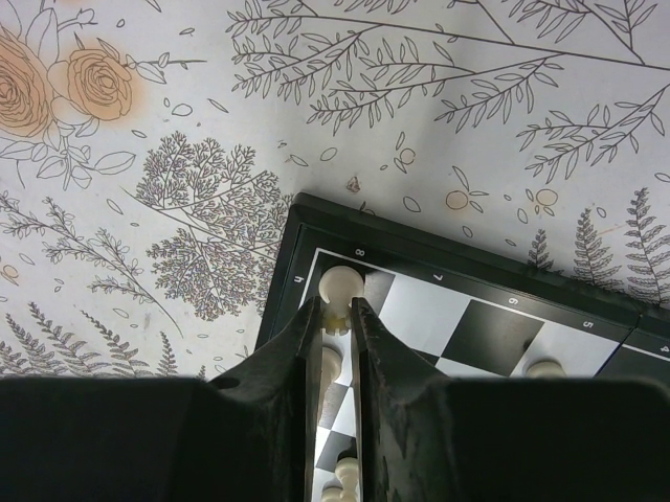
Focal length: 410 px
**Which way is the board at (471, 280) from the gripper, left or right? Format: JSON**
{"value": "right"}

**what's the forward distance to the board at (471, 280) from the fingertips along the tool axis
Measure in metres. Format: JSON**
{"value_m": 0.013}

